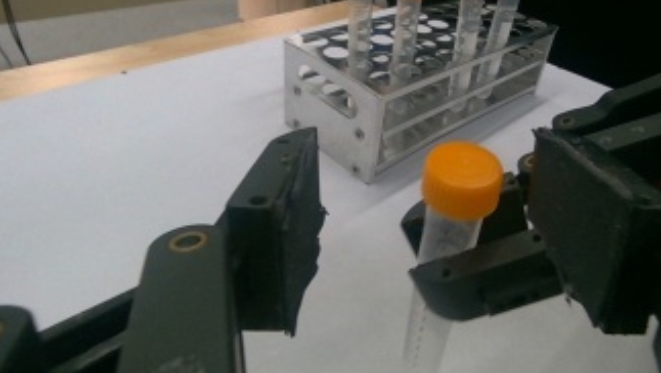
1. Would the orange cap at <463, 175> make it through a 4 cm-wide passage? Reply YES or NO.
YES
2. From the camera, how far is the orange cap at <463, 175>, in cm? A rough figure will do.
Maybe 12 cm.
